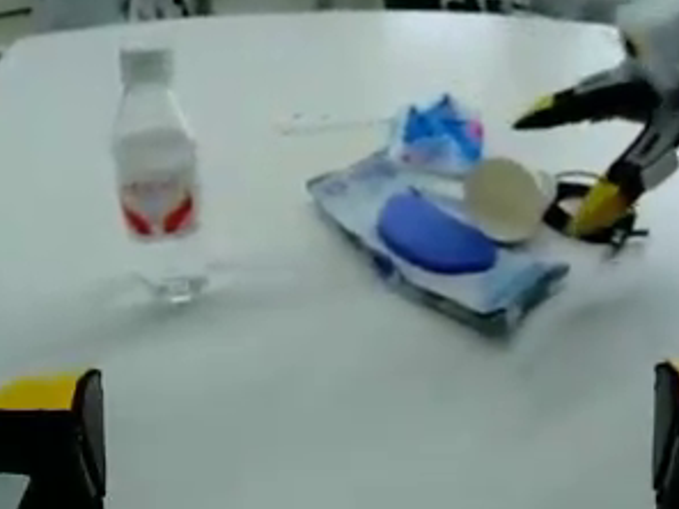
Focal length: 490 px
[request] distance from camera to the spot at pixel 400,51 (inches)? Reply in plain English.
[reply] In camera coordinates, the spot at pixel 400,51 has a depth of 32.7 in.
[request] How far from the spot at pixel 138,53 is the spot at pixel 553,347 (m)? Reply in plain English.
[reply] The real-world distance between the spot at pixel 553,347 and the spot at pixel 138,53 is approximately 0.326 m.
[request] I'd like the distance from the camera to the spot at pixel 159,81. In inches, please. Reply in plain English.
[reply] The spot at pixel 159,81 has a depth from the camera of 9.4 in.
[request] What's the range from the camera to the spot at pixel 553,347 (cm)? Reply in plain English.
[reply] The z-distance from the camera to the spot at pixel 553,347 is 32.2 cm.
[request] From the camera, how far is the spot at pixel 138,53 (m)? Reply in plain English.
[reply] The z-distance from the camera to the spot at pixel 138,53 is 0.225 m.
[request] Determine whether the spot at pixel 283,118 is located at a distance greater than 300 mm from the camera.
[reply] yes
